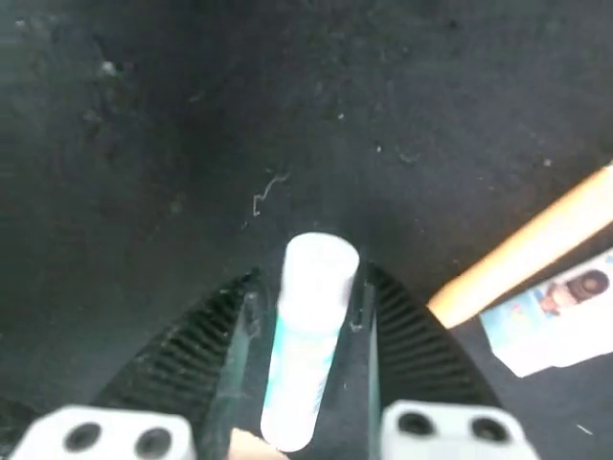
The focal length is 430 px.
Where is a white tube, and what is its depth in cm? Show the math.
Position in the image: (311, 326)
Opposite edges: (275, 334), (334, 349)
Apparent span = sqrt((334 - 275)^2 + (349 - 334)^2) = 61 px
True span: about 1.8 cm
Distance = focal length * true span / apparent span = 430 * 1.8 / 61 = 12.7 cm
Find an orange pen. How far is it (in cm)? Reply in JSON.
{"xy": [527, 254], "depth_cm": 11.9}
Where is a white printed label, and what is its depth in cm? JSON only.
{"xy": [556, 307], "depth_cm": 12.2}
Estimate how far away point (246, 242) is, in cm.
12.8
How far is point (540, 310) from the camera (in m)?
0.12
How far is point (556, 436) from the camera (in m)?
0.17
